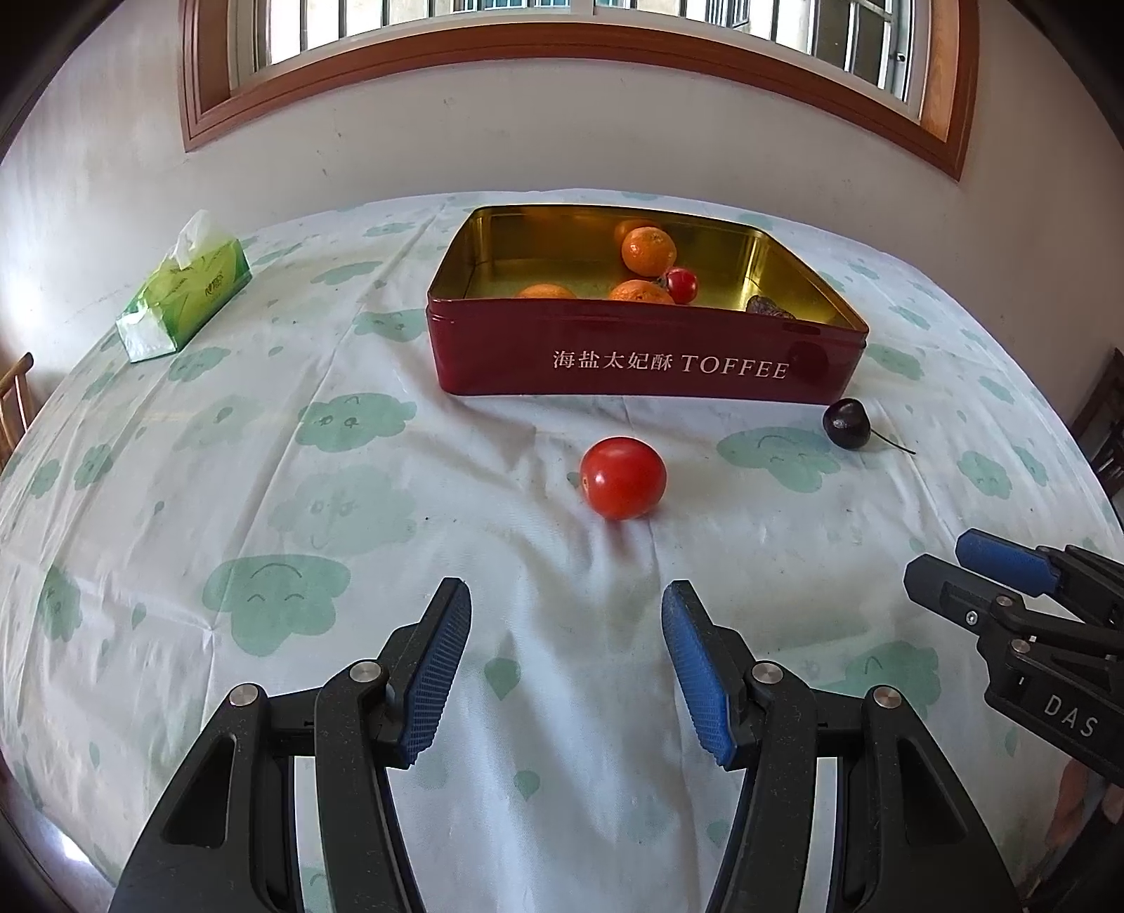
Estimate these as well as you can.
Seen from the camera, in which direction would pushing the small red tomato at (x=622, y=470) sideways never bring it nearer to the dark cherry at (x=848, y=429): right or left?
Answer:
Left.
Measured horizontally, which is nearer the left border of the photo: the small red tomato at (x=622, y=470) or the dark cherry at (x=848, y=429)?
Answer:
The small red tomato.
